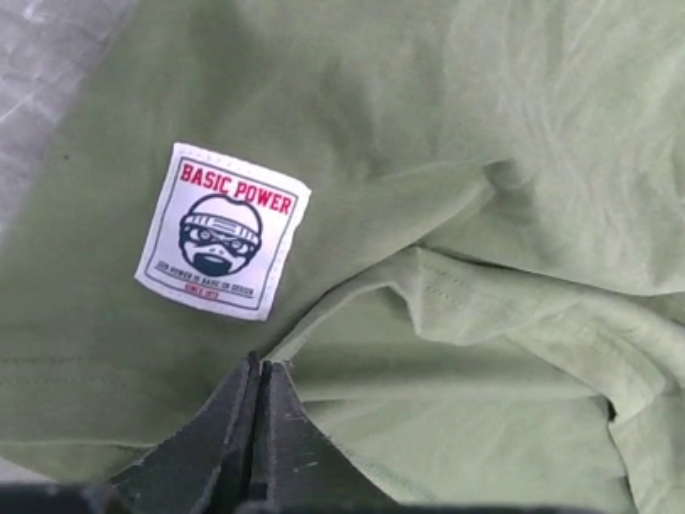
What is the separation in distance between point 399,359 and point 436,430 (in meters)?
0.053

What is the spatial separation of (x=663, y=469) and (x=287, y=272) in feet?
0.879

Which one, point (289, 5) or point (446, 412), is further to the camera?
point (446, 412)

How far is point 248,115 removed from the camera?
17.0cm

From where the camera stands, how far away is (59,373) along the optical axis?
0.612 feet

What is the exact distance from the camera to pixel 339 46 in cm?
16.6

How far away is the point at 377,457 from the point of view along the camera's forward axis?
270mm

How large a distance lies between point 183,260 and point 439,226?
0.263ft

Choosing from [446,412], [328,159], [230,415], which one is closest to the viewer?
[230,415]

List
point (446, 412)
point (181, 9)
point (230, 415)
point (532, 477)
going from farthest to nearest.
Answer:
point (532, 477), point (446, 412), point (181, 9), point (230, 415)

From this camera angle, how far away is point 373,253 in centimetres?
19.9

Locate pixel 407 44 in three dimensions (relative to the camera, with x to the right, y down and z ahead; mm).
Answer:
(16, -53, 170)

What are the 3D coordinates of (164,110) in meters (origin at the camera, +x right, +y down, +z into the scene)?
(-0.045, -0.037, 0.165)

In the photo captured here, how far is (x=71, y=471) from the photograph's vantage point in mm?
207

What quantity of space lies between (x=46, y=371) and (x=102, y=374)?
16mm

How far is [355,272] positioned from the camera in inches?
7.95

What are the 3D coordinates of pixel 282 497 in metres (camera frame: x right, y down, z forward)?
(-0.007, 0.028, 0.074)

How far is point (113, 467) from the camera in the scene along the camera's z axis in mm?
213

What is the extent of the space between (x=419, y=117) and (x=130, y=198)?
7.8cm

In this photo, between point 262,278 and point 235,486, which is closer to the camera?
point 235,486

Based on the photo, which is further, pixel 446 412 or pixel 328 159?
pixel 446 412

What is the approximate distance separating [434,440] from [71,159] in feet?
0.621

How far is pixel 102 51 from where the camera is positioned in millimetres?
155
